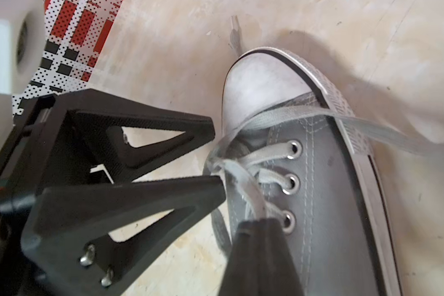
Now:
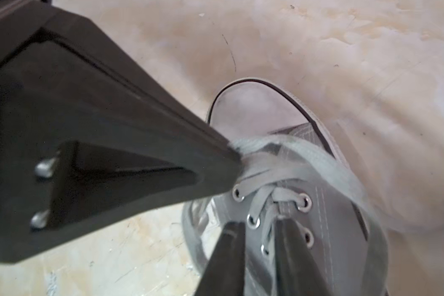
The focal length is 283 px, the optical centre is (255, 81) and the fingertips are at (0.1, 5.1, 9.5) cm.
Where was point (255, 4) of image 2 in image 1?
out of view
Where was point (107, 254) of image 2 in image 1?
[185, 287]
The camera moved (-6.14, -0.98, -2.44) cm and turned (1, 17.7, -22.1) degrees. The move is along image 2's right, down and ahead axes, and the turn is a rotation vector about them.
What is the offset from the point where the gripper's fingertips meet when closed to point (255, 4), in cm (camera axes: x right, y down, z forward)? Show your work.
Same point in image 1: out of view, so can't triangulate
Estimated depth ~ 29.5 cm
Right of the camera ~ 0.0 cm
Down from the camera ~ -7.5 cm
Offset = (right, down, depth) - fingertips = (0.0, -7.5, 29.5) - (0.1, 5.1, 9.5) = (-0.1, -12.6, 20.0) cm
Is that point where the fingertips would close? no
